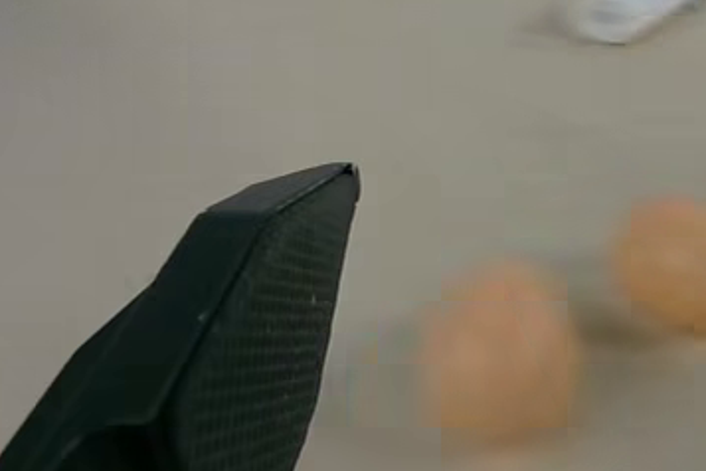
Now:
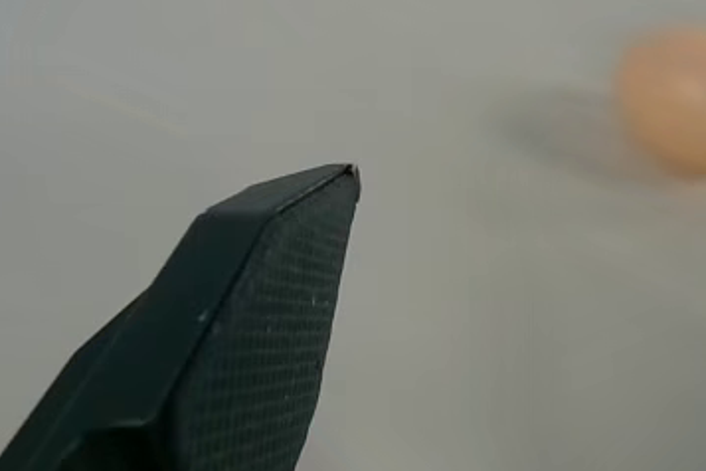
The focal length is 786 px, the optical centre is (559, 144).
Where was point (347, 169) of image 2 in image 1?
on the gripper
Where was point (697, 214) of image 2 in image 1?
[683, 373]
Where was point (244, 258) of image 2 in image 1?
on the gripper
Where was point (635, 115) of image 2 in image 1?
[629, 278]
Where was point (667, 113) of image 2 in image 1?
[656, 276]
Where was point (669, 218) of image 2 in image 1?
[655, 377]
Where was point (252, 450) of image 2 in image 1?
on the gripper
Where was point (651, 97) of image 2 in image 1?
[641, 261]
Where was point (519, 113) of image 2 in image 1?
[526, 278]
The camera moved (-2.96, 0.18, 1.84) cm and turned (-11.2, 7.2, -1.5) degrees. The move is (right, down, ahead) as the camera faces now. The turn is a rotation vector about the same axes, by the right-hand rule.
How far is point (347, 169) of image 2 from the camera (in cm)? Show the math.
Same point in image 1: it moves with the camera, so can't triangulate
Estimated depth ≈ 10.0 cm
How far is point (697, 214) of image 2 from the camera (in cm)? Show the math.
Same point in image 1: (683, 373)
Lens distortion: small
Without the rotation = (683, 373) rotated by (11.2, -7.2, 1.5) degrees = (577, 213)
Disparity in x = 577 − 697 = -120 px
Pixels from centre = 577 − 559 = 18 px
Depth = (focal length × move right − pixels from centre × move ahead) / disparity = (786 × (-2.96) − 18 × 1.84) / (-120) = (-2326.56 − 33.12) / (-120) = -2359.68 / (-120) = 19.7 cm
